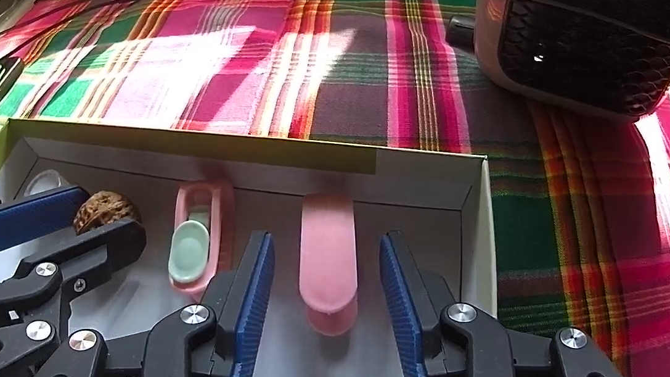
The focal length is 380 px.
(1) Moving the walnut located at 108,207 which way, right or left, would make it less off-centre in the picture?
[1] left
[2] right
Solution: 2
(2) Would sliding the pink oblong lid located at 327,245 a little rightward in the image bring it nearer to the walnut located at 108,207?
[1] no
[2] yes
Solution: 1
